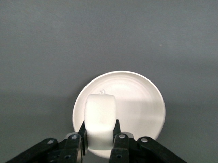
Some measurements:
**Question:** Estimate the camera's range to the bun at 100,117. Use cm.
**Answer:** 13.4 cm or so.

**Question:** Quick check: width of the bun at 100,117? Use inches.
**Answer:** Looks like 1.3 in.

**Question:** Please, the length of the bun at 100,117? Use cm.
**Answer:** close to 5.8 cm

